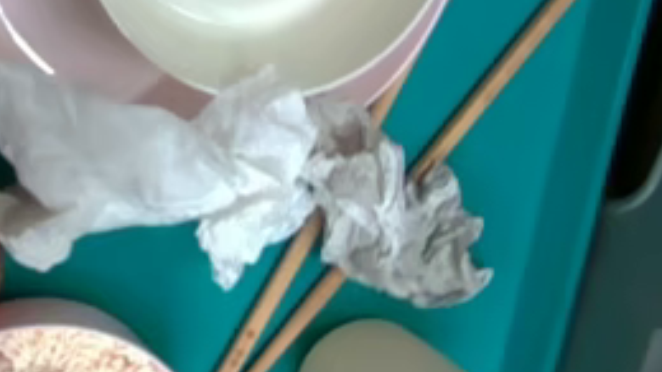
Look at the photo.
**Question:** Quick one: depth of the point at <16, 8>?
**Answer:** The point at <16, 8> sits about 0.260 m away.

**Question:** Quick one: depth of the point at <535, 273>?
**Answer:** The point at <535, 273> sits about 0.377 m away.

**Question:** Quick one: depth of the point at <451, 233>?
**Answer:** The point at <451, 233> sits about 0.334 m away.

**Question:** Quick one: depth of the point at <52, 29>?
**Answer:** The point at <52, 29> sits about 0.268 m away.

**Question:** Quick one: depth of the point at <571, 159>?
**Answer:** The point at <571, 159> sits about 0.363 m away.

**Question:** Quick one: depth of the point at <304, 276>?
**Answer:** The point at <304, 276> sits about 0.341 m away.

